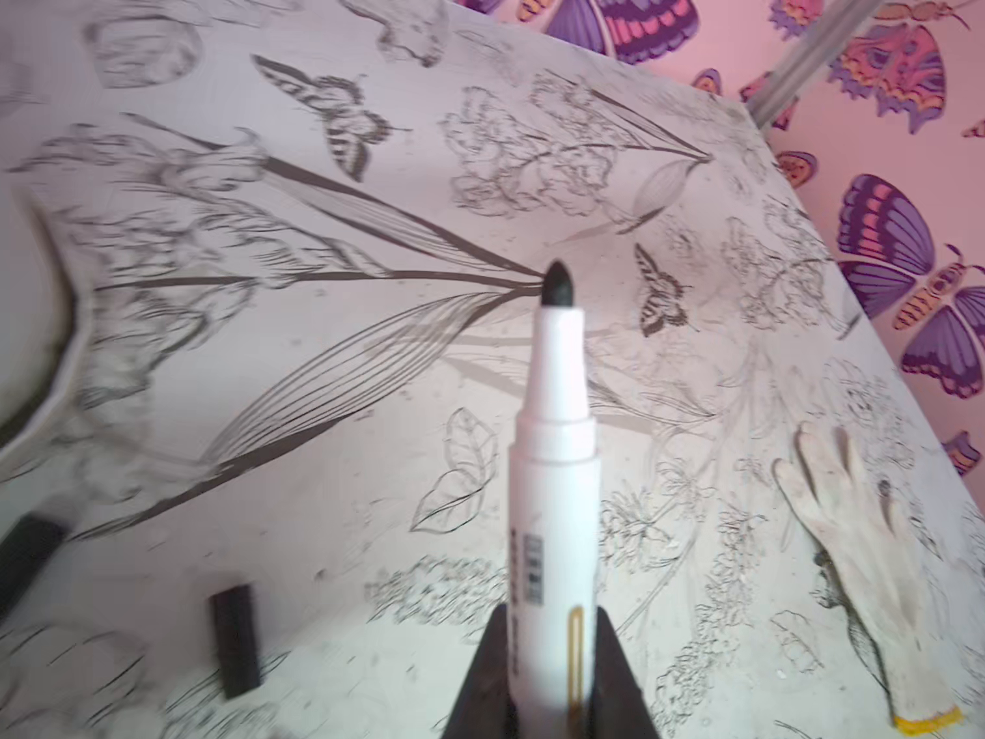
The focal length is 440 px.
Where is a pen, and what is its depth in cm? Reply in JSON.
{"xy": [551, 473], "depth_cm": 5.8}
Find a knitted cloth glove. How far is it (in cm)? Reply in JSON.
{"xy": [860, 540], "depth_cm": 35.8}
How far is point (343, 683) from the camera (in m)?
0.18
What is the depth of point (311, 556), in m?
0.19
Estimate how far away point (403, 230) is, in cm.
27.5
